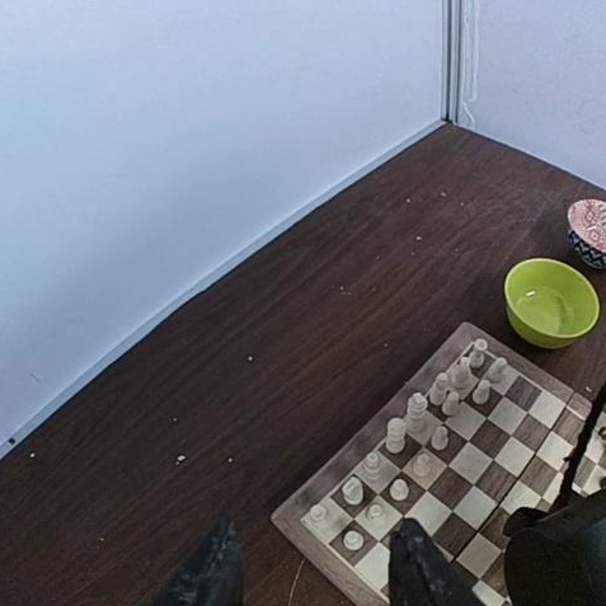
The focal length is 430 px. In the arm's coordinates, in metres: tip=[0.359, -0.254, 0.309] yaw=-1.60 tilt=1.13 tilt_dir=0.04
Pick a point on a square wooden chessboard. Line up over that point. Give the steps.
Square wooden chessboard: at (501, 464)
Spot straight below the gripper: (362, 594)
Error right in the image ≈ 0.131 m
Error up in the image ≈ 0.103 m
Image right, in the arm's axes = (cos(yaw), sin(yaw)) = (cos(-1.60), sin(-1.60)) = (-0.029, -1.000)
Image up, in the arm's axes = (-sin(yaw), cos(yaw)) = (1.000, -0.029)
Move = error right × image right + error up × image up = 0.131 × (-0.029, -1.000) + 0.103 × (1.000, -0.029) = (0.099, -0.134) m
Target = tip + move = (0.359, -0.254) + (0.099, -0.134) = (0.458, -0.388) m
Distance to move = √(0.099² + (-0.134)²) = 0.167 m
Lined up already (within 0.02 m)? 0.167 ≥ 0.02, so no
